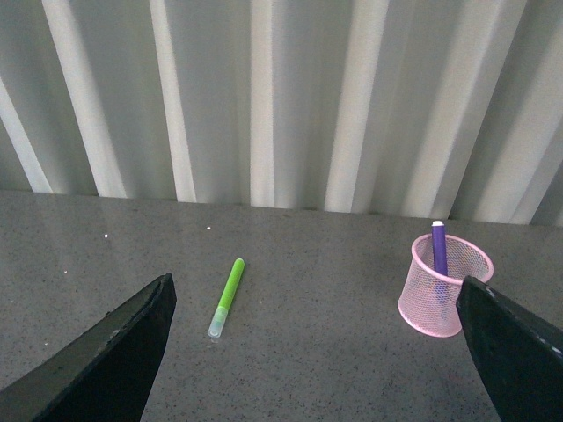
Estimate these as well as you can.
Next: depth of the point at (358, 237) minus depth of the point at (499, 336). I need it in centimeters. Leave out the unit.
52.5

Is the point at (309, 250) set back farther from the camera than the point at (397, 170)? Reply YES or NO.
NO

How far is the point at (18, 158) from where the picture was taken? I need it in centimeters. Leave out the unit.
66.1

Estimate the distance between the camera and the point at (322, 71). I need it in centimeters. Leave out the unit.
56.9

Quick check: how far is the point at (322, 71) from the point at (282, 338)? I need it in centimeters. Leave out the unit.
41.4

What's the z-distance of the point at (282, 338) from the camera? I need it in centimeters. Leave out the unit.
41.8

